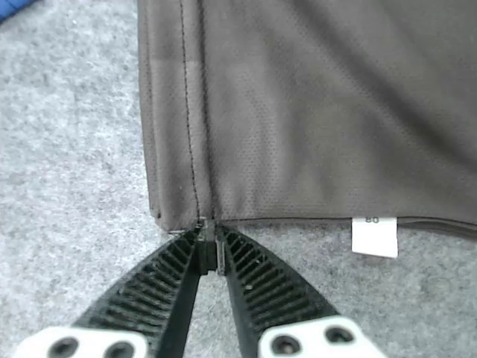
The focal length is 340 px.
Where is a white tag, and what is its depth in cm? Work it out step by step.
Position in the image: (375, 235)
Opposite edges: (352, 237), (396, 237)
Apparent size = 396 − 352 = 44 px
Real size ≈ 1.7 cm
Depth = focal length × real size / apparent size = 340 × 1.7 / 44 = 13.1 cm
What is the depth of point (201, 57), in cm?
11.7
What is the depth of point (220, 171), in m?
0.123
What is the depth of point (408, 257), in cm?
13.3
